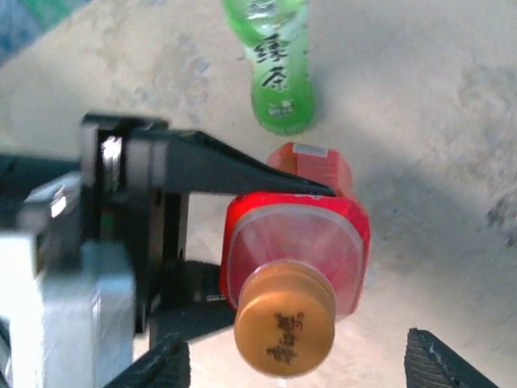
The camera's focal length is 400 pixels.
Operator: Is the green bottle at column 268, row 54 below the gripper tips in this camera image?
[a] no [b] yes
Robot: [a]
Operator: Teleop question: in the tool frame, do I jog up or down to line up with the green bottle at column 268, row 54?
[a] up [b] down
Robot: [a]
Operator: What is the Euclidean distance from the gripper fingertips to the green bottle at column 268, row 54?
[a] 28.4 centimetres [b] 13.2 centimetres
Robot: [a]
